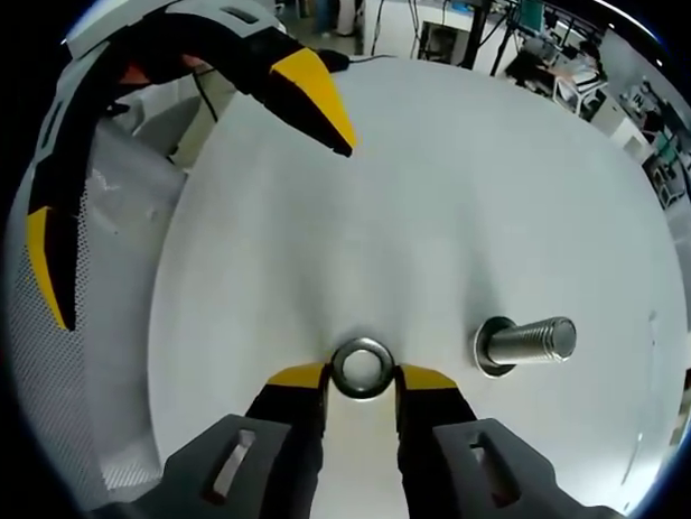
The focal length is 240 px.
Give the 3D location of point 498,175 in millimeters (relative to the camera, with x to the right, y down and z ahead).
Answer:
(131, -73, 164)

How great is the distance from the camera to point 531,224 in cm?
14.5

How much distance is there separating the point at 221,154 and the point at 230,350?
0.556 ft

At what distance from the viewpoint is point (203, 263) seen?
0.142m

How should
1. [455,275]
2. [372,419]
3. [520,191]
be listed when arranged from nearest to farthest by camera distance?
1. [372,419]
2. [455,275]
3. [520,191]

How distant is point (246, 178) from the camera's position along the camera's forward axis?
16.8 cm

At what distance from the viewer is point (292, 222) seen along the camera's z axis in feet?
0.493

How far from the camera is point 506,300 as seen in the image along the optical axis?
0.410 feet

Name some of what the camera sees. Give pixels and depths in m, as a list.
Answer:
- upright bolt [524,342]: 0.074 m
- washer [363,365]: 0.116 m

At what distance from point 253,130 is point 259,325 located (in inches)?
7.06

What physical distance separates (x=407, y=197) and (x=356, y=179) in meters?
0.038

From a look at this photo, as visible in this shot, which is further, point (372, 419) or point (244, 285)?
point (244, 285)

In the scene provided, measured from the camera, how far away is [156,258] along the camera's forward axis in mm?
146

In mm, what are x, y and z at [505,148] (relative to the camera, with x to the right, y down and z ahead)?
(159, -112, 179)

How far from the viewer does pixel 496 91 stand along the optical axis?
234 mm

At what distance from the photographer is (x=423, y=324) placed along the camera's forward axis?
0.405 feet

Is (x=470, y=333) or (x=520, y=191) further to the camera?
(x=520, y=191)

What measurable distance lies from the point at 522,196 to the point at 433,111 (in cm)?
12.3
